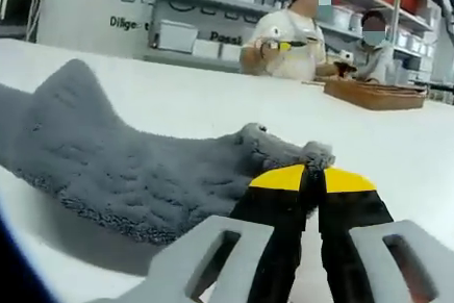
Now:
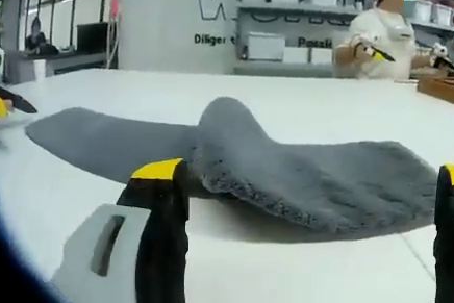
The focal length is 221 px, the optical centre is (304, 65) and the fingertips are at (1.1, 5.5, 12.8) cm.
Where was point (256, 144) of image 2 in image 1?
[91, 119]
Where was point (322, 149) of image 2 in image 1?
[176, 141]
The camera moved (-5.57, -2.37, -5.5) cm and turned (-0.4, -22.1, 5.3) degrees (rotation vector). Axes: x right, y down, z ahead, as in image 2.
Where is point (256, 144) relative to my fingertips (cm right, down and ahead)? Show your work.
Match in image 1: (91, 119)
Lens distortion: too large to triangulate
Depth by eye ≈ 24.4 cm
Right of the camera ≈ -5.7 cm
Down from the camera ≈ 9.2 cm
Offset = (right, down, depth) - fingertips = (-5.7, 9.2, 24.4) - (1.1, 5.5, 12.8) = (-6.8, 3.7, 11.6) cm
Between the fingers? no
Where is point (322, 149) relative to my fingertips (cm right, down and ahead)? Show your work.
Match in image 1: (176, 141)
Lens distortion: too large to triangulate
Depth by eye ≈ 29.1 cm
Right of the camera ≈ 2.4 cm
Down from the camera ≈ 11.6 cm
Offset = (right, down, depth) - fingertips = (2.4, 11.6, 29.1) - (1.1, 5.5, 12.8) = (1.3, 6.1, 16.3) cm
Between the fingers? no
